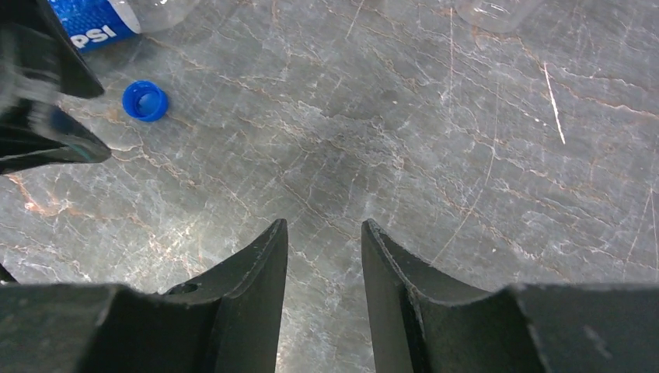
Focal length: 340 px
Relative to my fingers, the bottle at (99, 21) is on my left.
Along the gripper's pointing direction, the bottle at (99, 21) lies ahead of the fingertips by 6 inches.
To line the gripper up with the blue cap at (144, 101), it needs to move 6 inches left.
